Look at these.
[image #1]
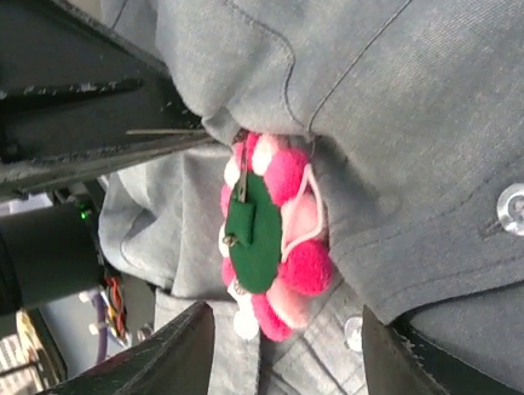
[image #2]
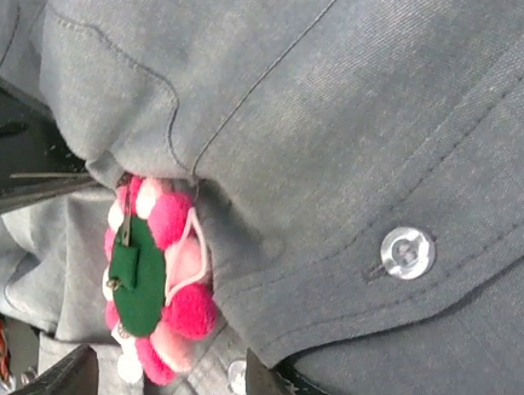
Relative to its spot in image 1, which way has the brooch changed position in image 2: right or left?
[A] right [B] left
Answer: B
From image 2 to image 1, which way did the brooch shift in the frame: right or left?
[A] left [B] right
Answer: B
